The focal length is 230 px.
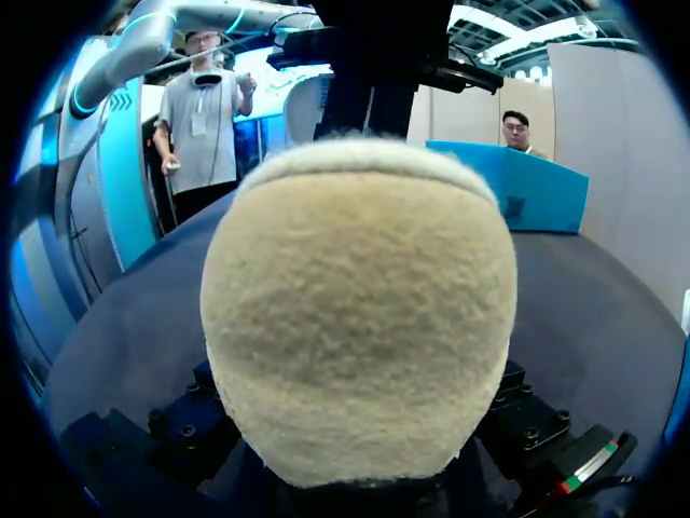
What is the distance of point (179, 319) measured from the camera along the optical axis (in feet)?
0.515

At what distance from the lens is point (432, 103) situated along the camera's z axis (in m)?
1.680

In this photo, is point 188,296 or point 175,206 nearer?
point 188,296

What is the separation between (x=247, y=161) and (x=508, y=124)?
2139mm

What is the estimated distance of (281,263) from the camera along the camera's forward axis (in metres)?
0.041

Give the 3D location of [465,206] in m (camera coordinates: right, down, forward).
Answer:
(0.022, -0.012, 0.044)

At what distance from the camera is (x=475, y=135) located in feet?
6.061

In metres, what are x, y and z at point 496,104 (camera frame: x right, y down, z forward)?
(1.468, -1.736, 1.648)

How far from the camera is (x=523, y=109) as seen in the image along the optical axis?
151.8cm

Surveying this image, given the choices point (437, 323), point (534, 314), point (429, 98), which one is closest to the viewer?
point (437, 323)

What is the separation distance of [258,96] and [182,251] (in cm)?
171.2

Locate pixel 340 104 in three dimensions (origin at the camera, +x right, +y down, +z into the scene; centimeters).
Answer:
(-1.0, -8.2, 9.4)

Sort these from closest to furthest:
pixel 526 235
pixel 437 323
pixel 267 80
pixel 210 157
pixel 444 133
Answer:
1. pixel 437 323
2. pixel 526 235
3. pixel 210 157
4. pixel 267 80
5. pixel 444 133

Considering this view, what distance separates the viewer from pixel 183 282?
0.209 metres

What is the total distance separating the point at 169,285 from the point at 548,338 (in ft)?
1.292

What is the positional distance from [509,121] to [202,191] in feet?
6.020

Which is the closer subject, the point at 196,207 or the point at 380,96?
the point at 380,96

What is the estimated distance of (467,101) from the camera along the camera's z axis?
65.59 inches

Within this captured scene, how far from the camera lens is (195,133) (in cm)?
72.2

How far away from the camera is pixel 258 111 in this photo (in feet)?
4.440

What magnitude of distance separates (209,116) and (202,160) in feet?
0.778

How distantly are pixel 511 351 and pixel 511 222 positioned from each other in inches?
11.08

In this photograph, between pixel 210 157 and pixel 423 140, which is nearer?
pixel 210 157
